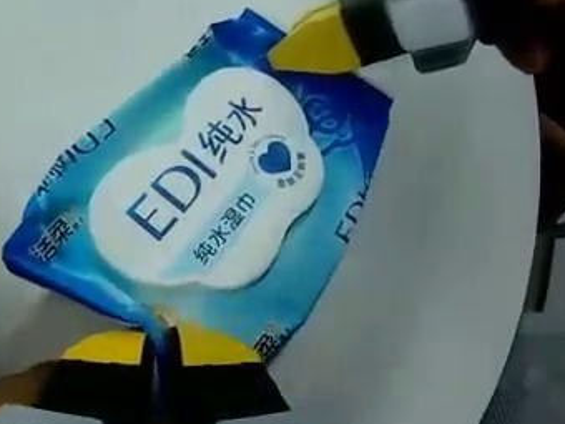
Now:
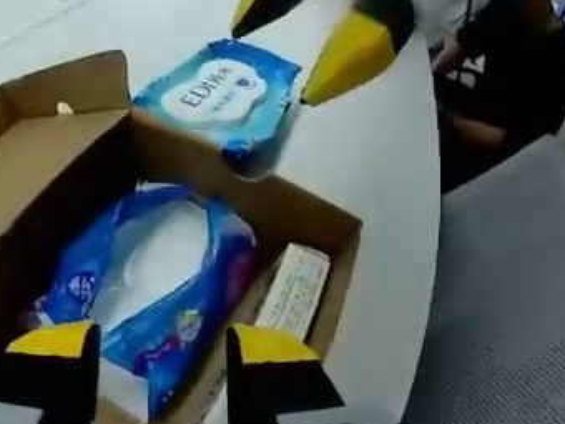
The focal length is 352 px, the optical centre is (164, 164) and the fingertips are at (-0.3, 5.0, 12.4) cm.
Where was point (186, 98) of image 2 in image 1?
[143, 209]
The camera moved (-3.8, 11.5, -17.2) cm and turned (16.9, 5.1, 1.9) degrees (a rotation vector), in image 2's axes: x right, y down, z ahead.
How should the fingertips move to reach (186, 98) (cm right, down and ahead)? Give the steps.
In image 1: (143, 209)
Lens distortion: small
Without the rotation = (143, 209) rotated by (-16.9, -5.1, -1.9) degrees = (111, 325)
Parallax in y = 325 − 98 = 227 px
Pixels from centre = 325 − 164 = 161 px
Depth = (focal length × move down − pixels from centre × move ahead) / parallax = (352 × 11.5 − 161 × (-17.2)) / 227 = (4048 − (-2769.2)) / 227 = 6817.2 / 227 = 30.0 cm
Right of the camera = (x − centre x) × depth / focal length = (186 − 164) × 30.0 / 352 = 1.9 cm
Down from the camera = (y − centre y) × depth / focal length = (98 − 164) × 30.0 / 352 = -5.6 cm
Offset = (right, down, depth) − fingertips = (1.9, -5.6, 30.0) − (-0.3, 5.0, 12.4) = (2.2, -10.6, 17.6) cm
Between the fingers? no
